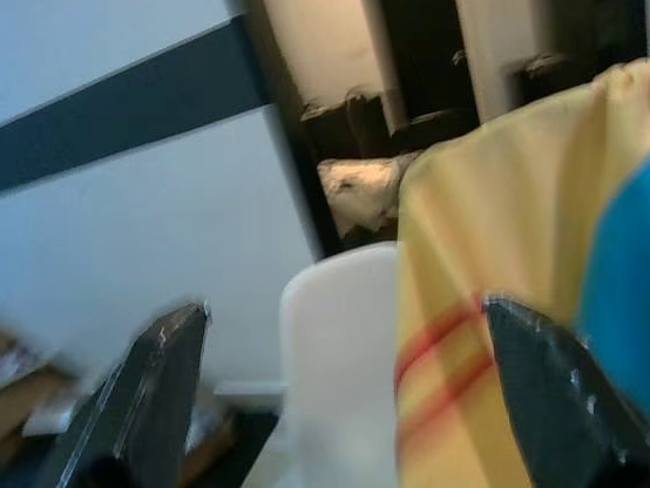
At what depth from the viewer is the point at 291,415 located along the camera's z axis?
2.645 ft

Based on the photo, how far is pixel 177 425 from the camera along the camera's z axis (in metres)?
0.083

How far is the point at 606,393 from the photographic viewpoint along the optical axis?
72 millimetres

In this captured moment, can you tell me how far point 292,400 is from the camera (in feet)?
2.643

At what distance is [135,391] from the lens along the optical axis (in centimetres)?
7.3
